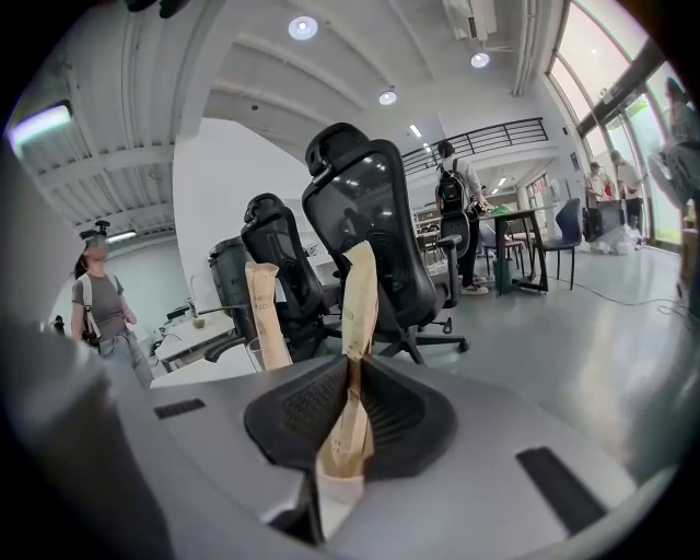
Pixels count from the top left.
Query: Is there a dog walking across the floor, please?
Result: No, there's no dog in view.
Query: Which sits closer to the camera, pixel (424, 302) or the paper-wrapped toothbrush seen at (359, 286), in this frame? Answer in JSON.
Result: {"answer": "paper-wrapped toothbrush seen at (359, 286)"}
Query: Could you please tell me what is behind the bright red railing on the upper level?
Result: The railing is actually black, not red.
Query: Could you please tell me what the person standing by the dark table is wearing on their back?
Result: A black backpack.
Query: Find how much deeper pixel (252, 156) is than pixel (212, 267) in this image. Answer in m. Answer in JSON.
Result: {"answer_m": 1.002}
